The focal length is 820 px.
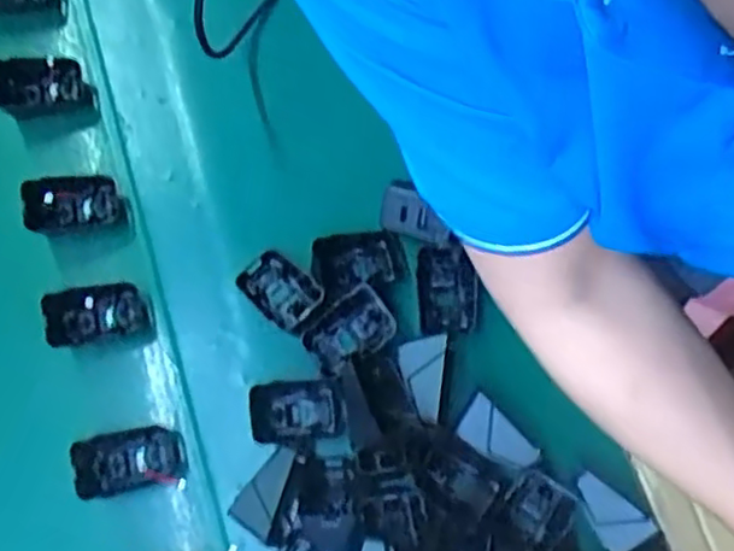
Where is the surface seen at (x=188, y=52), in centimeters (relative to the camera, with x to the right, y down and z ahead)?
(-15.3, -19.1, 70.0)

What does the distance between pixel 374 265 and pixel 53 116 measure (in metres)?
0.289

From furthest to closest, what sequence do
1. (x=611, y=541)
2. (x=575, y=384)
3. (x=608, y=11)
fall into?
(x=611, y=541)
(x=575, y=384)
(x=608, y=11)

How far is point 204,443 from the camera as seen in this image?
60.4cm

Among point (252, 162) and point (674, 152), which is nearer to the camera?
point (674, 152)

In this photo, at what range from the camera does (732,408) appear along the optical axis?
37.6cm

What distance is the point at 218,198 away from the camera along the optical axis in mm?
658

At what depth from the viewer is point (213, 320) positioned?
0.626 meters

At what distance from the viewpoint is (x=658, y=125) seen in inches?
10.23

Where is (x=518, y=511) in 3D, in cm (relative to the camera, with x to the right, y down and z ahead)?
(10.9, 16.9, 58.5)

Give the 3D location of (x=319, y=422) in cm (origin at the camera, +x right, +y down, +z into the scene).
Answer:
(-3.4, 10.8, 60.0)

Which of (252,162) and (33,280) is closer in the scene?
(252,162)

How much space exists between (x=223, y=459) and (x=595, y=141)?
41.6 cm

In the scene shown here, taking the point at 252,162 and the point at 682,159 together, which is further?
the point at 252,162

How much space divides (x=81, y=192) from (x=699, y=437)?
48.3 cm

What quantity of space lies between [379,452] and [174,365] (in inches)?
6.56

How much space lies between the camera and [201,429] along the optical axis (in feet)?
1.987

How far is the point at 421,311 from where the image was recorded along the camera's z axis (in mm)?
617

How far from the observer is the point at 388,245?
0.631m

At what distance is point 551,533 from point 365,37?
1.371ft

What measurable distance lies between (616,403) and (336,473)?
277 millimetres

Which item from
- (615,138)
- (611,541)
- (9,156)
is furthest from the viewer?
(9,156)

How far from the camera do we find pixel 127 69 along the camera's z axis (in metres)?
0.694
